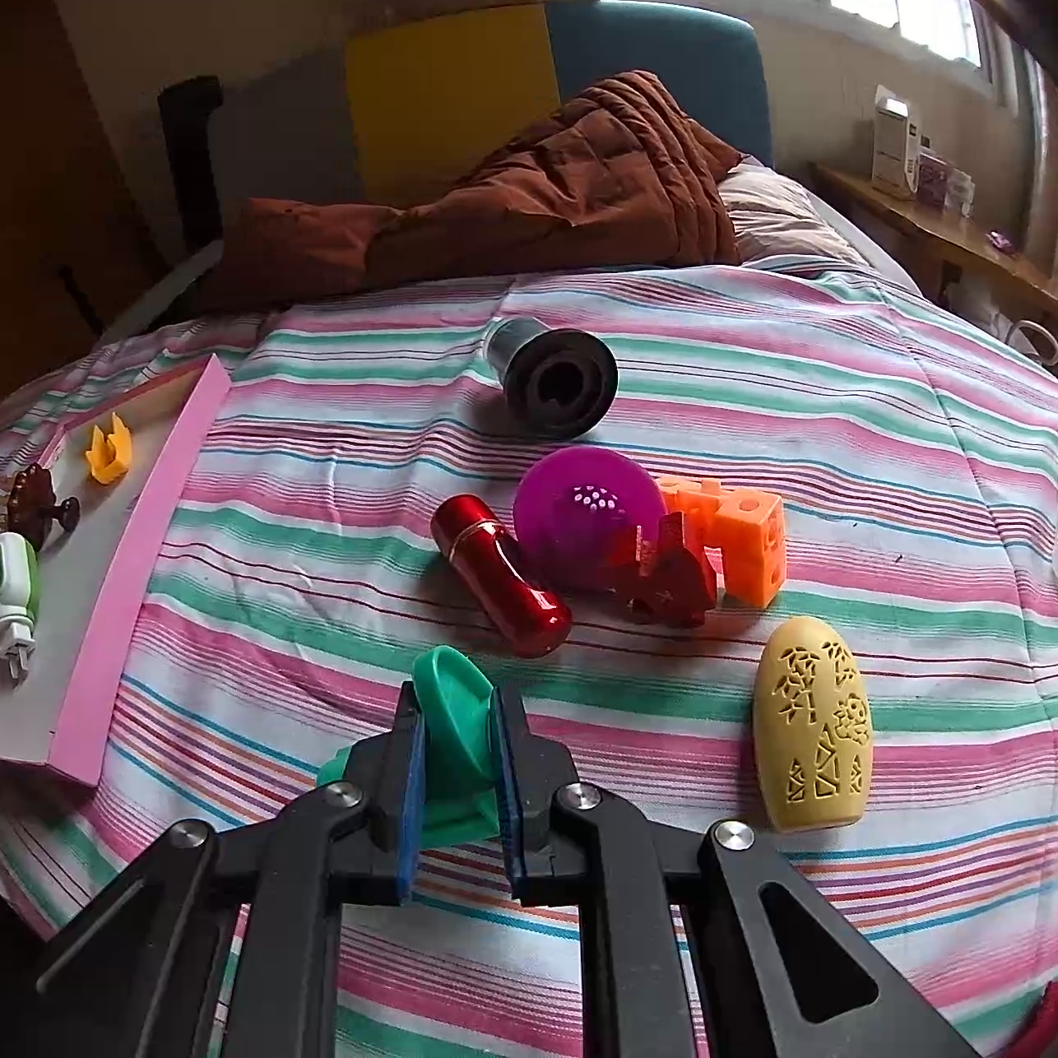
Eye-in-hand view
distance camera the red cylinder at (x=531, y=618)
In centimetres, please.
16.7
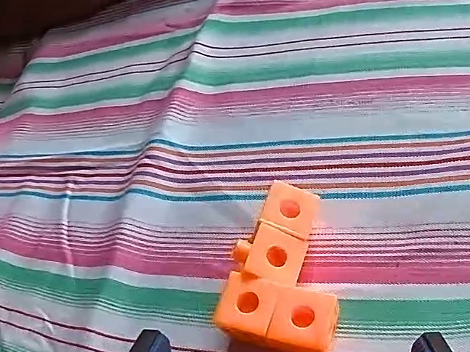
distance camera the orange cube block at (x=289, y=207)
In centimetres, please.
16.9
